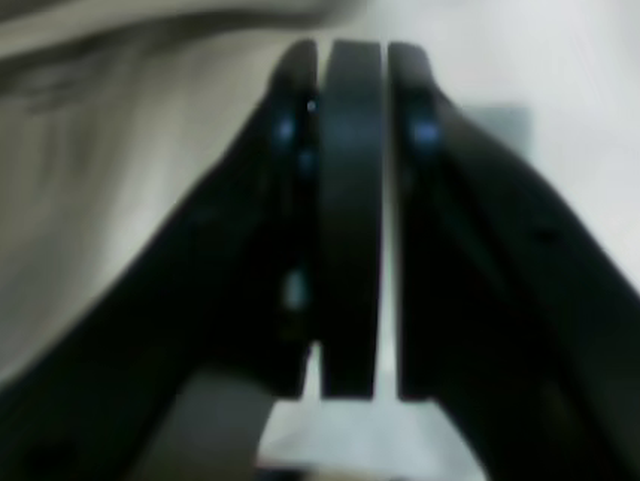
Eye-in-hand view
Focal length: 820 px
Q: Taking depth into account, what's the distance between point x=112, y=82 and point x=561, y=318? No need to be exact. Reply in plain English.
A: The distance is about 15 centimeters.
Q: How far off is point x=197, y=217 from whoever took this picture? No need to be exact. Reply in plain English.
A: Roughly 8 centimeters.
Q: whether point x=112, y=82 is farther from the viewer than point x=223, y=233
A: Yes.
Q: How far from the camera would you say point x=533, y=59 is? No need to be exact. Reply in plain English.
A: Estimated at 18 centimeters.
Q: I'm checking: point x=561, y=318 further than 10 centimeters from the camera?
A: No.
